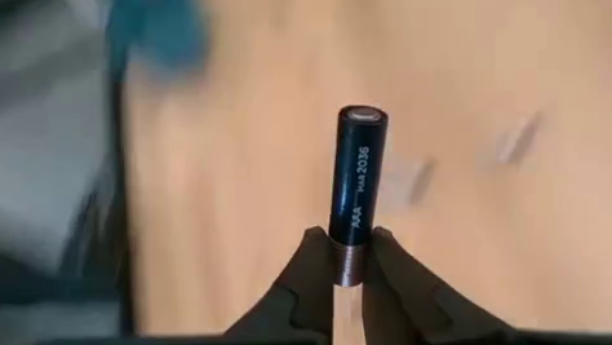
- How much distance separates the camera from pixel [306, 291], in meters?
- It's about 0.071m away.
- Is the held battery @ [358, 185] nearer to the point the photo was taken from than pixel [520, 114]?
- Yes.
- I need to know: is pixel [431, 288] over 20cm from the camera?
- No.
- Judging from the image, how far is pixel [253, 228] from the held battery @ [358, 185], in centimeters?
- It's about 32.3cm.
